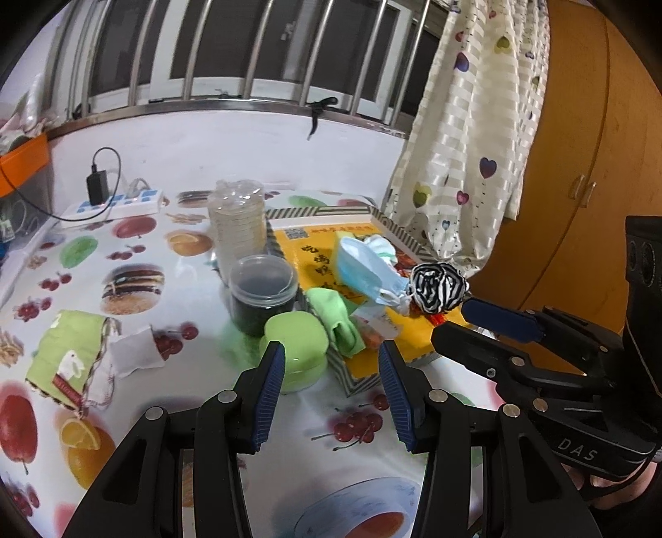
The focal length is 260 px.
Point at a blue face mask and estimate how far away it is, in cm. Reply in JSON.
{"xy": [359, 267], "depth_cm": 24.6}
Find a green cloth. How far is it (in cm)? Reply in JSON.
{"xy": [332, 307], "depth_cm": 24.5}
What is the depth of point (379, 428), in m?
0.203
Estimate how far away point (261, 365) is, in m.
0.098
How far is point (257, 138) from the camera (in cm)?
52.0
